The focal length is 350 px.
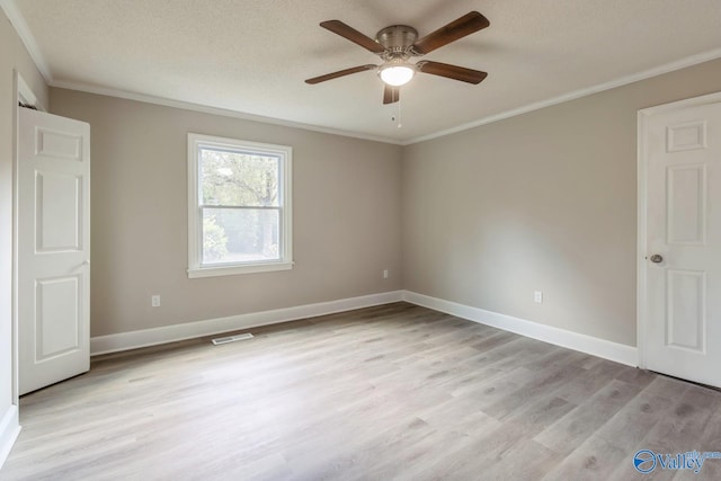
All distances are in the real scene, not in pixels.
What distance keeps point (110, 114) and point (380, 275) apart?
3.80 m

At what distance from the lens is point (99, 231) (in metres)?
3.37

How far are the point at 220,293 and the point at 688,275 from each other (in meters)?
4.43

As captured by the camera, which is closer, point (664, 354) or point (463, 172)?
point (664, 354)

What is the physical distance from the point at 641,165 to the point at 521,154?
1.15m

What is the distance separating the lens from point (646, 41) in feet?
7.96

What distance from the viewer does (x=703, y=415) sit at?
2311 millimetres

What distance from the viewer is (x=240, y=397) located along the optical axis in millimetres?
2574

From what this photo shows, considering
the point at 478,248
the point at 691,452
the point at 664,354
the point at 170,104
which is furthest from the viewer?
the point at 478,248

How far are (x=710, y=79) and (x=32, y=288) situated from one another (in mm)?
5333

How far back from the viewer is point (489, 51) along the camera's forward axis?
257cm

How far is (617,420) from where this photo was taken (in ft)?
7.41

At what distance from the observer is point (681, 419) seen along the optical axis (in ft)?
7.43

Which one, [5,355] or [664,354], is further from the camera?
[664,354]

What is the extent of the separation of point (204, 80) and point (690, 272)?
4.35 m

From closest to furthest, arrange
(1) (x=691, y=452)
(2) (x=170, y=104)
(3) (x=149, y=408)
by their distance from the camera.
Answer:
(1) (x=691, y=452)
(3) (x=149, y=408)
(2) (x=170, y=104)

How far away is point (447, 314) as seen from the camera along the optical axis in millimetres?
4742

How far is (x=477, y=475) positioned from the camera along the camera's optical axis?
5.84ft

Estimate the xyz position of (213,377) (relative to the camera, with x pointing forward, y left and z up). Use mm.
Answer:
(2883, 1214, -1135)

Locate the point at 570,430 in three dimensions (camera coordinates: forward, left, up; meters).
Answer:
(2.16, -1.30, -1.18)

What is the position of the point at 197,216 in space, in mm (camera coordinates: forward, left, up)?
(3855, 1798, 261)

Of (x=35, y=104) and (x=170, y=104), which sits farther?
(x=170, y=104)

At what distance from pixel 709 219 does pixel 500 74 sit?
1.95m
